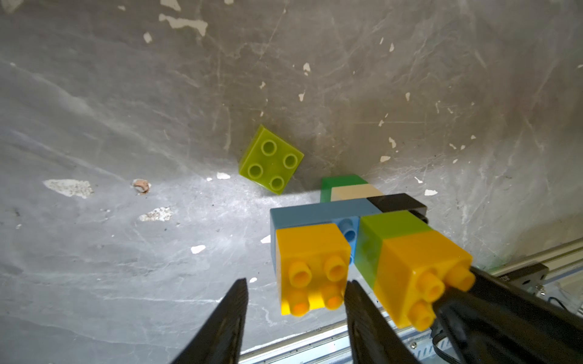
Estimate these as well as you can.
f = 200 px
> Exceeds 2 centimeters in width: the lime brick at 270,161? True or false?
true
> The yellow brick at 312,253 width?
approx. 3.2 centimeters
> What is the direct line distance between the lime brick at 270,161 and the yellow brick at 312,253?
approx. 6.3 centimeters
